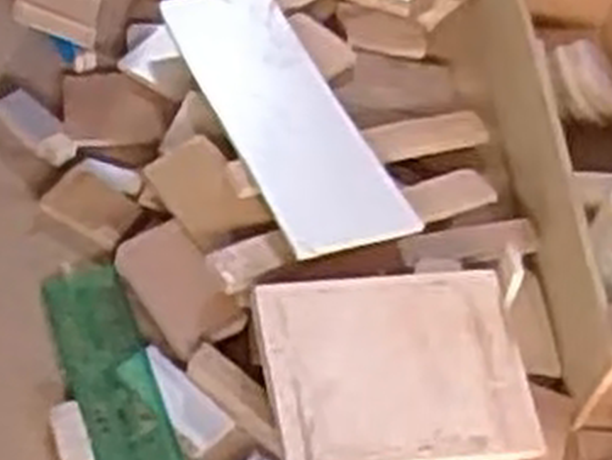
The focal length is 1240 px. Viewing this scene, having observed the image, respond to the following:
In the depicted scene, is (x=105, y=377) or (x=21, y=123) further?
(x=21, y=123)

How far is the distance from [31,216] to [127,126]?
0.088 metres

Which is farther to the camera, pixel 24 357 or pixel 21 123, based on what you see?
pixel 21 123

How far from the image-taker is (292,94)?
76.3 centimetres

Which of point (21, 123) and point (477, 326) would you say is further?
point (21, 123)

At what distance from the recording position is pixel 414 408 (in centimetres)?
64.4

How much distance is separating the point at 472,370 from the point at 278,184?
14.5 cm

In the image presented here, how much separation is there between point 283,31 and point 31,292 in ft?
0.783

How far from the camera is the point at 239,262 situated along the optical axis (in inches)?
26.40

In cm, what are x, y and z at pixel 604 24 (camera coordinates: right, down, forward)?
(19.3, -13.6, 85.6)

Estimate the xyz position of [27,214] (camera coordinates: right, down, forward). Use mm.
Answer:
(-162, -8, 715)

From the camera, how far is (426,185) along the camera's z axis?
0.744 m

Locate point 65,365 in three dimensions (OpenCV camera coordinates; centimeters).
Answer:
(-12.8, 7.3, 65.9)

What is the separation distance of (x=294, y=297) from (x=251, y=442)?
7.6 centimetres

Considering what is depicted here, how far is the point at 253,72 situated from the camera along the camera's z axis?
769 millimetres

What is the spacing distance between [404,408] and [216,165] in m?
0.172

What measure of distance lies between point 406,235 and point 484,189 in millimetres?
69

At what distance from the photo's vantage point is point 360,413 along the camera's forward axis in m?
0.638

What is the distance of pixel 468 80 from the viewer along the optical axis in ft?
2.721

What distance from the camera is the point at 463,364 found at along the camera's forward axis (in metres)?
0.662

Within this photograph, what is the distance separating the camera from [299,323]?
0.652 m
